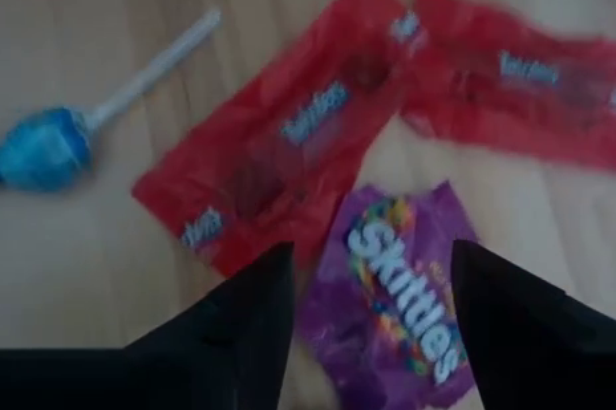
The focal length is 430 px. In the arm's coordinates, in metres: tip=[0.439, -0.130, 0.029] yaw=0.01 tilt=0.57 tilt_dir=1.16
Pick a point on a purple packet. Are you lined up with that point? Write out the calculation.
Purple packet: pixel (376, 323)
Where the gripper would land: (332, 257)
Gap right in the picture ≈ 0.015 m
Gap up in the picture ≈ -0.020 m
Picture right, in the arm's axes = (cos(yaw), sin(yaw)) = (cos(0.01), sin(0.01)) = (1.000, 0.010)
Picture up, in the arm's axes = (-sin(yaw), cos(yaw)) = (-0.010, 1.000)
Move = gap right · picture right + gap up · picture up = 0.015 · (1.000, 0.010) + (-0.020) · (-0.010, 1.000) = (0.015, -0.020) m
New position = tip + move = (0.439, -0.130) + (0.015, -0.020) = (0.454, -0.150) m
Distance to move = √(0.015² + (-0.020)²) = 0.025 m
Lined up (within 0.02 m)? 0.025 ≥ 0.02, so no
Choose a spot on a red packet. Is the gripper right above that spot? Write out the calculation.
Red packet: pixel (529, 93)
Where the gripper would land: (332, 257)
Gap right in the picture ≈ 0.081 m
Gap up in the picture ≈ 0.063 m
Picture right, in the arm's axes = (cos(yaw), sin(yaw)) = (cos(0.01), sin(0.01)) = (1.000, 0.010)
Picture up, in the arm's axes = (-sin(yaw), cos(yaw)) = (-0.010, 1.000)
Move = gap right · picture right + gap up · picture up = 0.081 · (1.000, 0.010) + 0.063 · (-0.010, 1.000) = (0.080, 0.064) m
New position = tip + move = (0.439, -0.130) + (0.080, 0.064) = (0.519, -0.066) m
Distance to move = √(0.080² + 0.064²) = 0.102 m
Lined up (within 0.02 m)? 0.102 ≥ 0.02, so no
